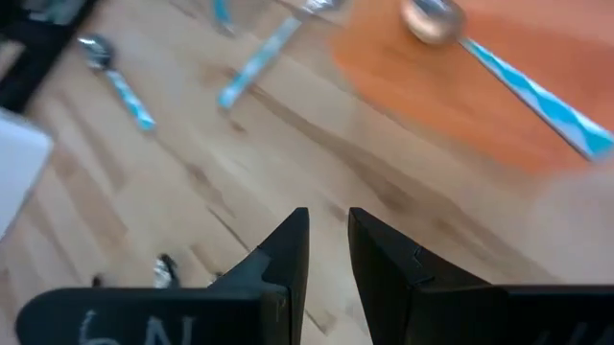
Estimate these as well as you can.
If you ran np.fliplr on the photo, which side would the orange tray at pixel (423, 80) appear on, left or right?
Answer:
Left.
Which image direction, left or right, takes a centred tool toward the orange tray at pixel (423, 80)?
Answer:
Right.
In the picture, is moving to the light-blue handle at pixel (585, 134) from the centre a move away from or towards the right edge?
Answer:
Towards.
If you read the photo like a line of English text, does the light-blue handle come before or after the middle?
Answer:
After.
